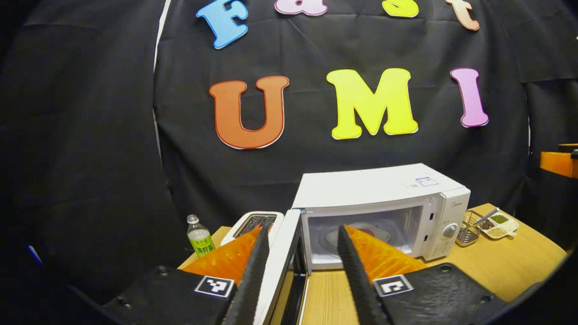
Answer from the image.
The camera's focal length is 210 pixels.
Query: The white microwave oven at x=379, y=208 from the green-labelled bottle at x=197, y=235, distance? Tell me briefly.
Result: approx 0.423 m
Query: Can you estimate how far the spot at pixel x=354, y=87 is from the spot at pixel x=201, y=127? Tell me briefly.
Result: That's roughly 0.594 m.
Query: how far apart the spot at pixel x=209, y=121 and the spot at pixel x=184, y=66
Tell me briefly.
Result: It comes to 0.285 m.
